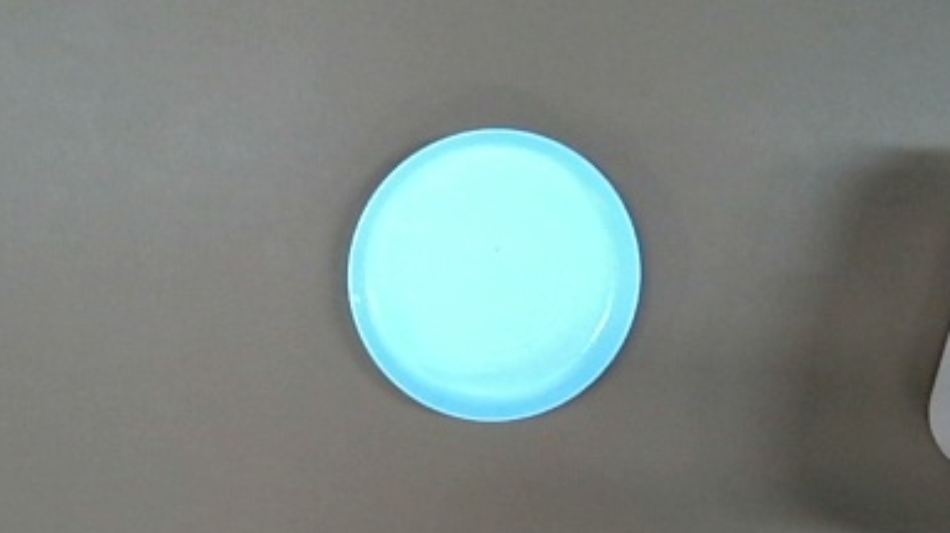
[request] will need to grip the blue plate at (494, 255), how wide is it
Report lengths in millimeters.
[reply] 185mm
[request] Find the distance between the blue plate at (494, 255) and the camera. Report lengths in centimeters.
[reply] 61.9cm
